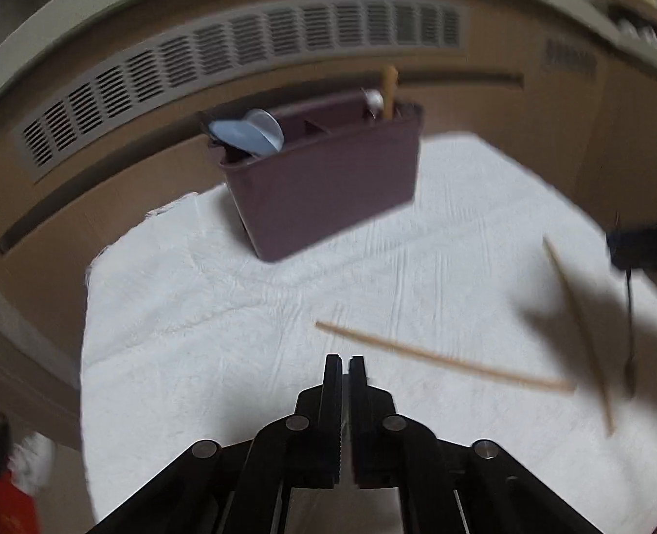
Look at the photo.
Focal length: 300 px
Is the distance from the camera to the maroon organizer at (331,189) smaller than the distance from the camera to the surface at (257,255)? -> Yes.
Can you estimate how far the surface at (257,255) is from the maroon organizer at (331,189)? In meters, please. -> 0.101 meters.
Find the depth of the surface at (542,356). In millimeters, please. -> 187 millimeters.
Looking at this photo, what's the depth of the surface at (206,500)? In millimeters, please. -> 51 millimeters.
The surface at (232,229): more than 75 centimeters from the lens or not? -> No.
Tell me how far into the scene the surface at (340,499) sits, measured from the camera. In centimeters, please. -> 14.5 centimeters.
